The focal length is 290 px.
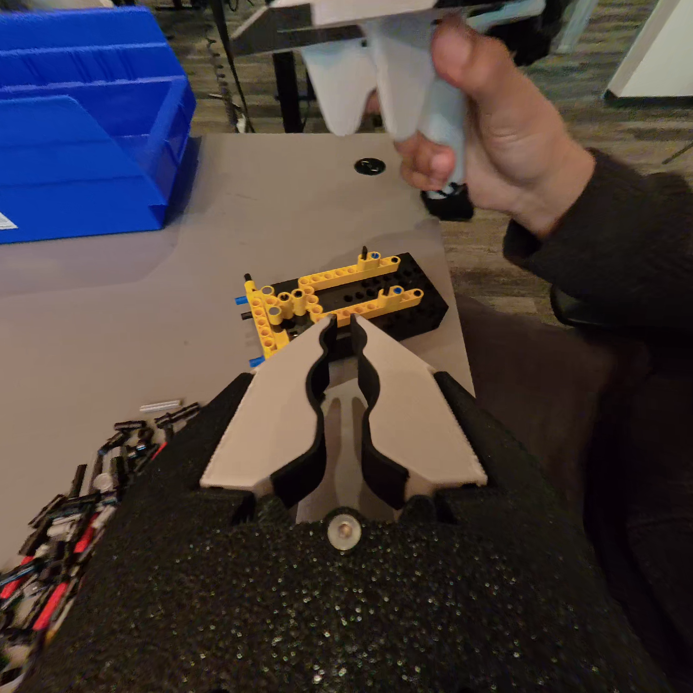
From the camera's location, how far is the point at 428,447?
72mm

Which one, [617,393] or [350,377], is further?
[617,393]

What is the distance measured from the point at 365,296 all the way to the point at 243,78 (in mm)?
3079

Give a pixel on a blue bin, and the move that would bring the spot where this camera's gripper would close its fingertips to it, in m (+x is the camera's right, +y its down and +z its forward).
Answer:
[83, 123], offset (-0.168, -0.127, 0.033)

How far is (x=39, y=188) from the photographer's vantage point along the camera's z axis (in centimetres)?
21.8

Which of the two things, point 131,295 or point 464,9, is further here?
point 131,295

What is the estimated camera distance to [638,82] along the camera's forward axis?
1.892 m

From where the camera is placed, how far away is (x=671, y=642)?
0.512 ft

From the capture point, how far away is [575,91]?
2178 millimetres

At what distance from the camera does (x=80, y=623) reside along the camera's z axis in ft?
0.146

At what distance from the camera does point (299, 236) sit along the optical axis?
262mm

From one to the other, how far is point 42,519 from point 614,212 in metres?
0.365

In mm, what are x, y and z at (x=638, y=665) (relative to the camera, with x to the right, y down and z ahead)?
(41, 45, 41)

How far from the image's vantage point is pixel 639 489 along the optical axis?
19.3 centimetres

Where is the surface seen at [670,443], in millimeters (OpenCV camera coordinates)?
(216, 64, 194)

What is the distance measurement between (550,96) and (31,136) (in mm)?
3083

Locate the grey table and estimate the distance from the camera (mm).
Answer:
[187,300], 225 mm

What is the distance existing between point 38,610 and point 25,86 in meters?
0.478

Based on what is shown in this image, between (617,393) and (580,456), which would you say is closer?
(580,456)
